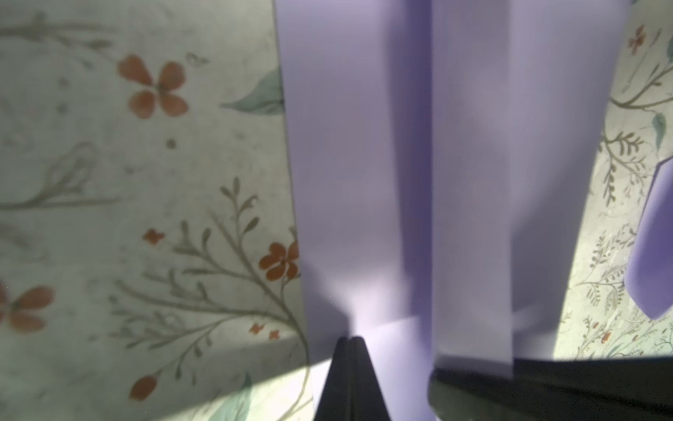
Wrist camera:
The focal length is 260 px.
**Question:** how far apart the sheet seen at (340, 150) and the spot at pixel (294, 386)
(Unit: inches) Tell me briefly.
**Answer:** About 3.2in.

**Question:** how far apart the spot at pixel (57, 374) and the spot at pixel (73, 402)
(Unit: inches) Tell me briefly.
**Answer:** About 0.4in.

**Question:** how far apart the spot at pixel (235, 217) and the spot at pixel (170, 309)
(Unit: inches) Tell me briefly.
**Answer:** About 1.2in.

**Question:** how far apart the spot at pixel (244, 343) and the spot at pixel (625, 228)
(Unit: inches) Tell me briefly.
**Answer:** About 8.8in.

**Question:** Say the depth of the sheet seen at (340, 150). (Unit: inches) Answer in a sentence.
**Answer:** I'd say 2.9in.

